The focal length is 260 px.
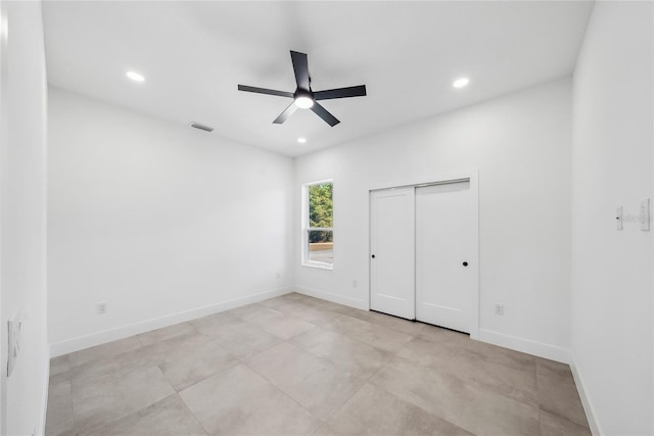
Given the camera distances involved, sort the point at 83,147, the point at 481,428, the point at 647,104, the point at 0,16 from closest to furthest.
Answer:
the point at 0,16 < the point at 647,104 < the point at 481,428 < the point at 83,147

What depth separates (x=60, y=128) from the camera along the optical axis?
2832 mm

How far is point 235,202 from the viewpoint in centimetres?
443

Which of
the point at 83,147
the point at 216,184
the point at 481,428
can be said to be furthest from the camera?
the point at 216,184

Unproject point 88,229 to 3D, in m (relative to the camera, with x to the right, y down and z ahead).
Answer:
(-2.77, 0.13, 2.98)

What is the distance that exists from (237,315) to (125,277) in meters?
1.58

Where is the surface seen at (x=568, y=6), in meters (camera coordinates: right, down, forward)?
(1.70, -1.49, 1.80)

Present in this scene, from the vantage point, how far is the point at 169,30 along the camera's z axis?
6.70 feet

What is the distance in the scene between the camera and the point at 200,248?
3.97 meters

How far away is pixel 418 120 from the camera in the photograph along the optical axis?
3.69 metres

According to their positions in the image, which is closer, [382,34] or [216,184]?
[382,34]

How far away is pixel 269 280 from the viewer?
16.2 feet

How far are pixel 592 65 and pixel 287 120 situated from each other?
10.1 ft

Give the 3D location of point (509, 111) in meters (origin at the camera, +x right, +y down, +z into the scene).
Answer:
(2.11, -1.23, 2.96)

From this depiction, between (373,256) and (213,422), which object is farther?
(373,256)

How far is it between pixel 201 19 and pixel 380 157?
2885 millimetres

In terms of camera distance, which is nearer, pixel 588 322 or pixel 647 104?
pixel 647 104

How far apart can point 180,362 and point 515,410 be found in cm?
301

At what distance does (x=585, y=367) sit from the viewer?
2023 millimetres

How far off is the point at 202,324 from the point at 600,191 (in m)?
4.39

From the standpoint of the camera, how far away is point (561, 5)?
180 centimetres

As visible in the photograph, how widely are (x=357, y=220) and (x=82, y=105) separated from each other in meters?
3.88

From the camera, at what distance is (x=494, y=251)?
3.03 metres
